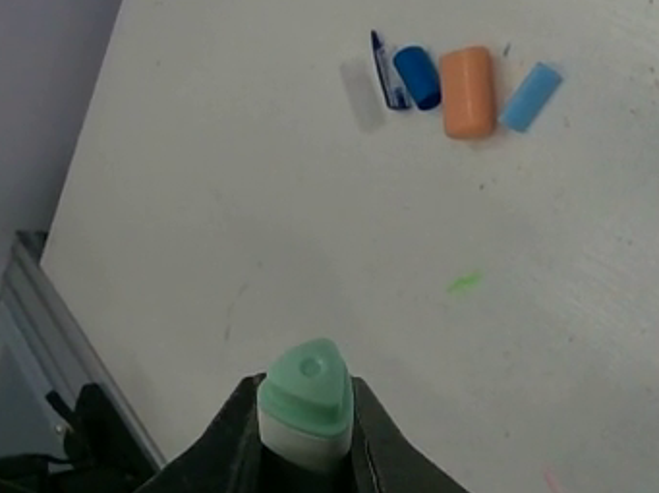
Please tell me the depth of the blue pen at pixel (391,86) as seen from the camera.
0.395 m.
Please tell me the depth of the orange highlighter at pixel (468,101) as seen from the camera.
0.343 m.
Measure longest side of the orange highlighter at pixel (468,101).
0.041 m.
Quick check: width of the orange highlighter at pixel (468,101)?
0.024 m.
